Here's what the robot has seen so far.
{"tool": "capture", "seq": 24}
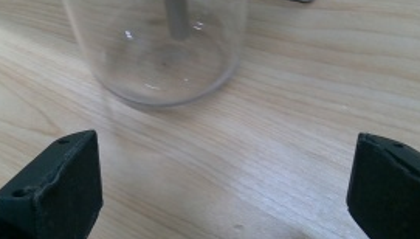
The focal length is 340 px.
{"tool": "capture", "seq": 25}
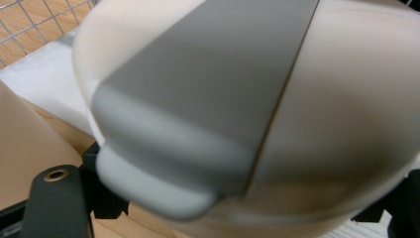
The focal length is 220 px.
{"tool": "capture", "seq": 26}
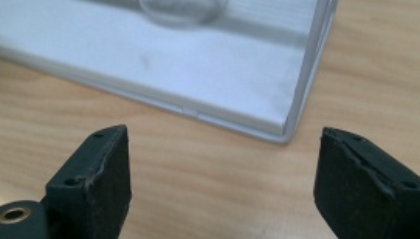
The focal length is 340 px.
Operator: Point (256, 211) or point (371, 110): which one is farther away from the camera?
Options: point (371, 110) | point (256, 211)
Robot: point (371, 110)
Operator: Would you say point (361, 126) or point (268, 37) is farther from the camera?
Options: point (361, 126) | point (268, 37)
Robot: point (268, 37)
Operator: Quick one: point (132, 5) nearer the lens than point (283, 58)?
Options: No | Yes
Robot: No
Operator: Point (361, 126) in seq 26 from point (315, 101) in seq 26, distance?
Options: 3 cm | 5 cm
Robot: 3 cm
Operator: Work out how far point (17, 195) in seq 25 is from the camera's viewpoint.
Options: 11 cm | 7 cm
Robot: 11 cm
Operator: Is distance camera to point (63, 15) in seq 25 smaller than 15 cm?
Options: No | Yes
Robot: No
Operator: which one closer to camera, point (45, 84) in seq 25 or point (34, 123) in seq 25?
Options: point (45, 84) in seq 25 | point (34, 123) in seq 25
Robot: point (34, 123) in seq 25
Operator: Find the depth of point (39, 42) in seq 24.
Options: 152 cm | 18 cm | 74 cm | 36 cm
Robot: 18 cm
